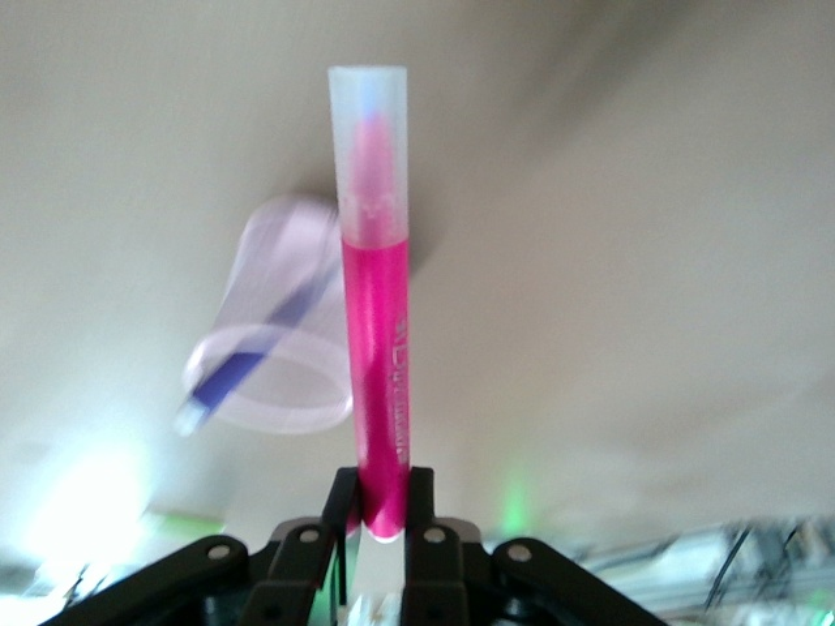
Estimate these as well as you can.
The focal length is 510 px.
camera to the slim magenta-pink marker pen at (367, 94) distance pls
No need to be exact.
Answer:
10 cm
